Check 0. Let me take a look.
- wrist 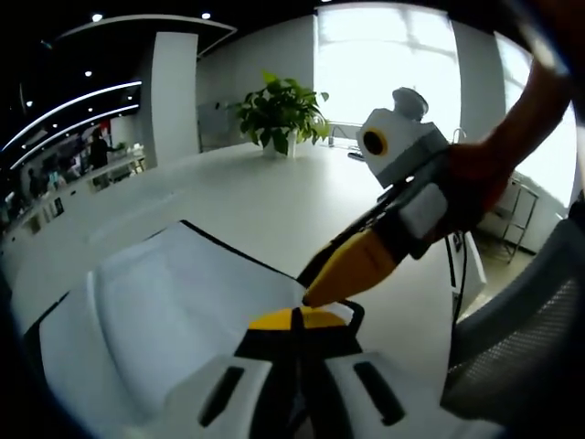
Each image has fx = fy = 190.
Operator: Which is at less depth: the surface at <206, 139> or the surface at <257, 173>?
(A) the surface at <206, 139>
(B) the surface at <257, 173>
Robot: (B) the surface at <257, 173>
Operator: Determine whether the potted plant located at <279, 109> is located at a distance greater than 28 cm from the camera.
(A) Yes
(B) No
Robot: (A) Yes
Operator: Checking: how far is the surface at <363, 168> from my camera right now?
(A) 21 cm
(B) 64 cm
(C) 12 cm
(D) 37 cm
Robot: (B) 64 cm
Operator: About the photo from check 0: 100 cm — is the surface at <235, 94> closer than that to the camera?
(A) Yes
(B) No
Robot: (B) No
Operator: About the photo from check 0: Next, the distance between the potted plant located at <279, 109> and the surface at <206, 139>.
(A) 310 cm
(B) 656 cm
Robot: (A) 310 cm
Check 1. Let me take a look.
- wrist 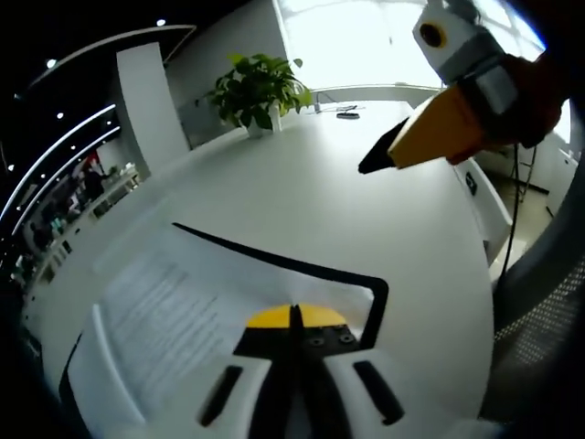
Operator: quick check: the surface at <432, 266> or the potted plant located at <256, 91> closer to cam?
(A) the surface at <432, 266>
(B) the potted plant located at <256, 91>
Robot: (A) the surface at <432, 266>
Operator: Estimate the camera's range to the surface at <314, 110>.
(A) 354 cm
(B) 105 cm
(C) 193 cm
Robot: (B) 105 cm
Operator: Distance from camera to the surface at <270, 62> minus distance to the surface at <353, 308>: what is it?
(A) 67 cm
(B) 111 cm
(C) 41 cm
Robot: (C) 41 cm
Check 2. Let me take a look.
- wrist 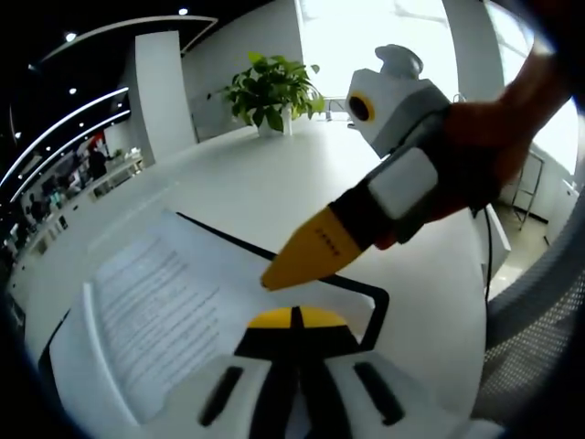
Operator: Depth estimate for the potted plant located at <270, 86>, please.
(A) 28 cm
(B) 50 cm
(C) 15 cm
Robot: (B) 50 cm
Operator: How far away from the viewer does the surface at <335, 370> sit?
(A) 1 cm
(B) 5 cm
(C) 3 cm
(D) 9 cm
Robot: (B) 5 cm
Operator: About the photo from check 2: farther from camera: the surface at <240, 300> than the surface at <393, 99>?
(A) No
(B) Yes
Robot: (B) Yes
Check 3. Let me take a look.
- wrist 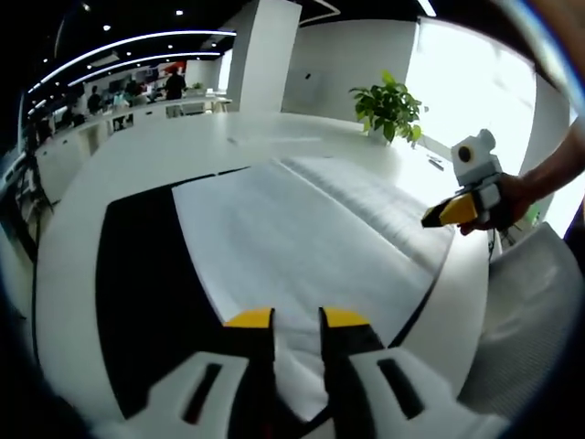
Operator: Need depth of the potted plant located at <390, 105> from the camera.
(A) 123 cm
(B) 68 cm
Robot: (B) 68 cm
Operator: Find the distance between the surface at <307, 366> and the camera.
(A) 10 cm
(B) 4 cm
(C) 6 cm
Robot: (A) 10 cm
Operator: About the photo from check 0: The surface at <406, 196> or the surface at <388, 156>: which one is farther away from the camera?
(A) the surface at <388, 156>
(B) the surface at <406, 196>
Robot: (A) the surface at <388, 156>
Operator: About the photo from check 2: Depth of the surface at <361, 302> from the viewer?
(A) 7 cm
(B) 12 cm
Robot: (B) 12 cm
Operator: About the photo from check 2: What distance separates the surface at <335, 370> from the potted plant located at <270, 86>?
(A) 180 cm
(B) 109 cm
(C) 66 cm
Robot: (C) 66 cm
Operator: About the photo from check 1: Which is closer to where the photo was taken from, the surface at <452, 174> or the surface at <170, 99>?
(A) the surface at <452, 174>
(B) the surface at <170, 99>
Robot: (A) the surface at <452, 174>
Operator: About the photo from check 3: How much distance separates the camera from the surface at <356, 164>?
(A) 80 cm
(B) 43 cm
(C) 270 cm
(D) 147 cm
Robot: (B) 43 cm
